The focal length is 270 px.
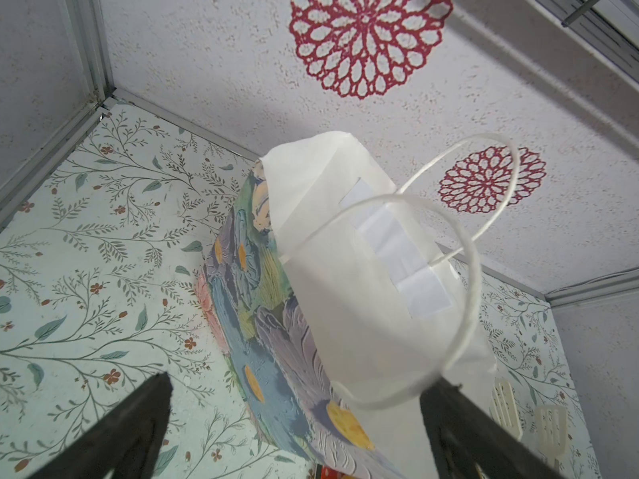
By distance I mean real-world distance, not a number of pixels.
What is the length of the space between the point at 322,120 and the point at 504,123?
298 mm

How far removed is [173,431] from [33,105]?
18.41 inches

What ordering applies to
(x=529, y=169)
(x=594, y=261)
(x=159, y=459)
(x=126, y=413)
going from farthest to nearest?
(x=594, y=261) > (x=529, y=169) > (x=159, y=459) > (x=126, y=413)

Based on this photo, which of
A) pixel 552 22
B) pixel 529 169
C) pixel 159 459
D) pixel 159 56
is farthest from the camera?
pixel 529 169

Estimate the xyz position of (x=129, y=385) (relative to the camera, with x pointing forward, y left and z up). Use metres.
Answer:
(0.302, 0.226, -0.163)

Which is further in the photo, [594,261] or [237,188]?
[594,261]

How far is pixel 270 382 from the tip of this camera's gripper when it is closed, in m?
0.180

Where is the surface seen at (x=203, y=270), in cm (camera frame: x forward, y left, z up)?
(33.9, 15.3, -3.8)

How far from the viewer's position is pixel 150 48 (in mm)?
408

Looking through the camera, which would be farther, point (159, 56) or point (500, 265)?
point (500, 265)

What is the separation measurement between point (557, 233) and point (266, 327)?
71.8 cm

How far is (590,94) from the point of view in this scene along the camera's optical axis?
42.1 cm

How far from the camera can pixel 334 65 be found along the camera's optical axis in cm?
40.9

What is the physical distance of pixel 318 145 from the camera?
0.247 meters

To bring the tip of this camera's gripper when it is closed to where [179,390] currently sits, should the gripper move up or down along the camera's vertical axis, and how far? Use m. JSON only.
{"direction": "down", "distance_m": 0.128}

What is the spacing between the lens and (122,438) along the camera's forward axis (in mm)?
68

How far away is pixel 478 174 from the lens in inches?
21.53

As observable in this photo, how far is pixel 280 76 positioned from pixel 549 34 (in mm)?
363

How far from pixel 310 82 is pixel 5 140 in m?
0.443

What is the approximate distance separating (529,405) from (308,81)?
2.392ft

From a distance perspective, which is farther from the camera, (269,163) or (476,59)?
(476,59)

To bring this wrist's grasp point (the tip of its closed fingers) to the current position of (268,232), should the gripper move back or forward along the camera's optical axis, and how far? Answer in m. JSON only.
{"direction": "forward", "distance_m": 0.092}

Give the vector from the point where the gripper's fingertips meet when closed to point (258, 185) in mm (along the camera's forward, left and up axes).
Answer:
(111, 40, 90)

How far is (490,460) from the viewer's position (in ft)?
0.228

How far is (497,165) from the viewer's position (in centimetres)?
52.8

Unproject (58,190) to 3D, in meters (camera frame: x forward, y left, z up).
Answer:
(0.346, 0.369, 0.065)

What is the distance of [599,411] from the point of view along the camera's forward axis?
0.684 m
